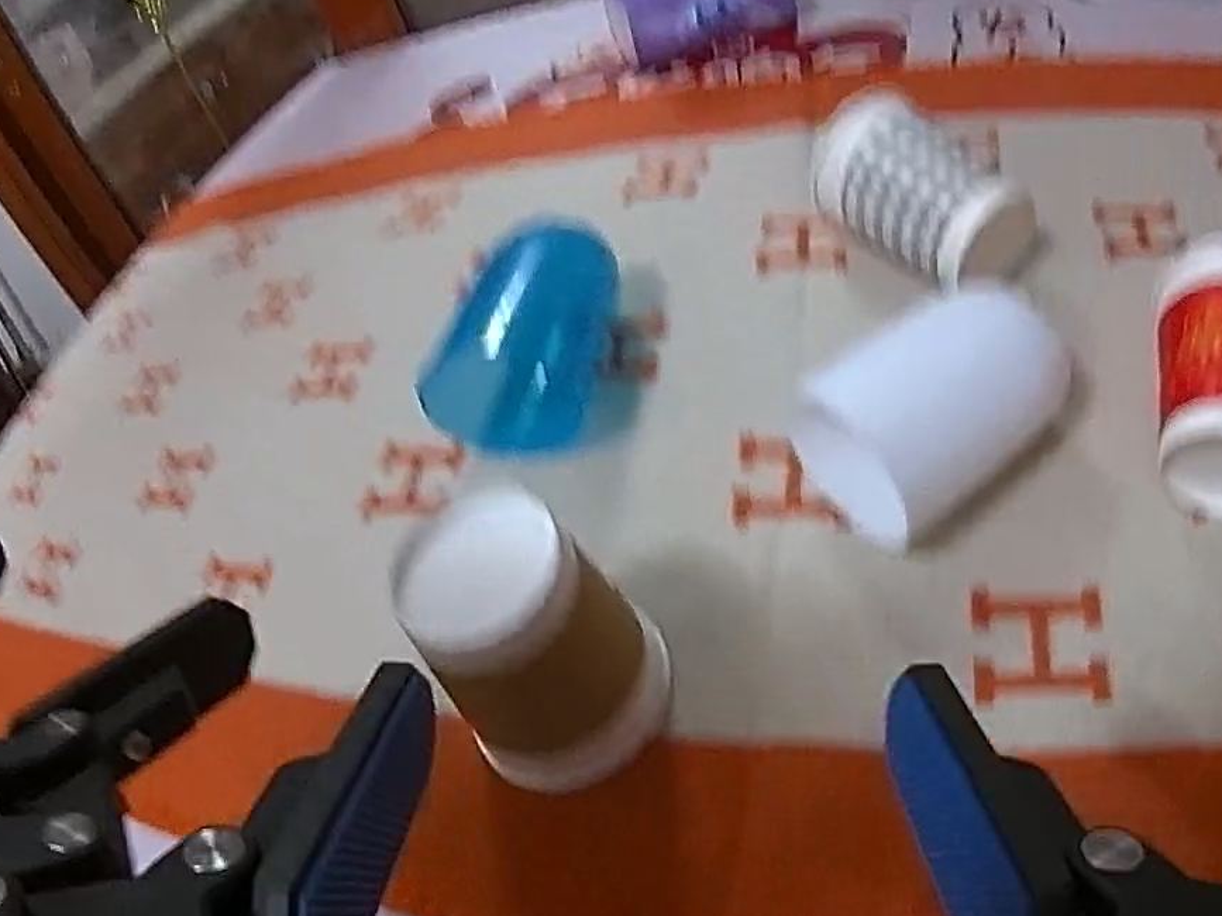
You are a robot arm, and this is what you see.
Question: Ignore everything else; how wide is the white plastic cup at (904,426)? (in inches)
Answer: 2.5

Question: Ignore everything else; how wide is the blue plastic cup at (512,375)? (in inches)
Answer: 2.6

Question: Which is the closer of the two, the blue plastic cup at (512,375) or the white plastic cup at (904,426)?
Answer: white plastic cup

